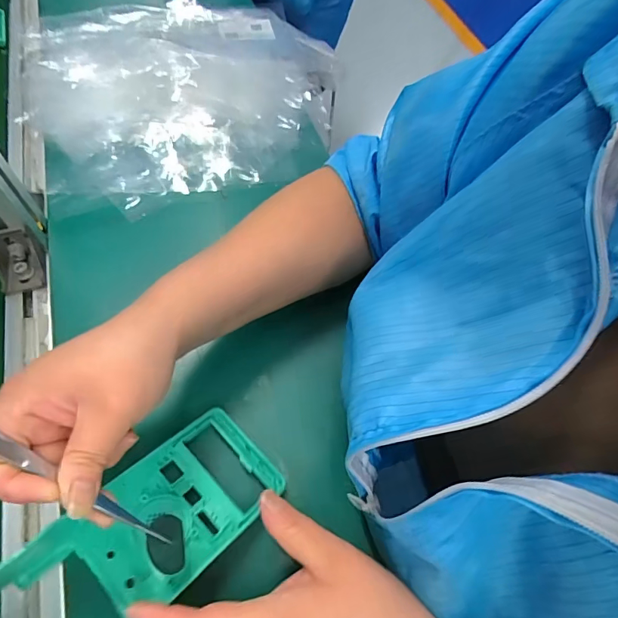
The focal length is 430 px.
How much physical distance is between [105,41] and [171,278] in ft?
1.405

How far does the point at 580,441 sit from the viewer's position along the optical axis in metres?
0.199

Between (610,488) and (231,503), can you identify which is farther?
(231,503)

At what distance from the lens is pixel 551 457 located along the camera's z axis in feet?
0.666

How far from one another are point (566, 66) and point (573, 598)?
0.792 feet

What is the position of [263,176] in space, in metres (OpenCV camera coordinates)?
(-0.050, -0.144, 0.465)

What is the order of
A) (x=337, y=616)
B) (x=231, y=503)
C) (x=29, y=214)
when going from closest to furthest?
(x=337, y=616)
(x=231, y=503)
(x=29, y=214)

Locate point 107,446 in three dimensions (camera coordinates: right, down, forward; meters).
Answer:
(-0.104, 0.071, 0.219)

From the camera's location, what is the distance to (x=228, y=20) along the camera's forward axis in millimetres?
569

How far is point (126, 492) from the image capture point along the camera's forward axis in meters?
0.285

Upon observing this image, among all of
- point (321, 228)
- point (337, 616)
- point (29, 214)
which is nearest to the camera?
point (337, 616)

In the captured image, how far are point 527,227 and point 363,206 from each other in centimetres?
14.9

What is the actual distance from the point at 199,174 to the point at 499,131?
32.3 cm

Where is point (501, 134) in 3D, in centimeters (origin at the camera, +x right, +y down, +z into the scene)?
(10.2, -9.3, 23.0)

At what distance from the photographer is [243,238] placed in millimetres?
311

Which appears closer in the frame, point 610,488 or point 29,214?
point 610,488

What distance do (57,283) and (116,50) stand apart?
30.7 centimetres

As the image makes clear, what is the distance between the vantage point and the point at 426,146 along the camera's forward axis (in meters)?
0.279

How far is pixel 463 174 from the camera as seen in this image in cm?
24.8

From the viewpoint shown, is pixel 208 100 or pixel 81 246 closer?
pixel 81 246

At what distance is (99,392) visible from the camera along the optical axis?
216 millimetres

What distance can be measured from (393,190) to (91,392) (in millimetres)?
230

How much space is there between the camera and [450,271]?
22.7cm
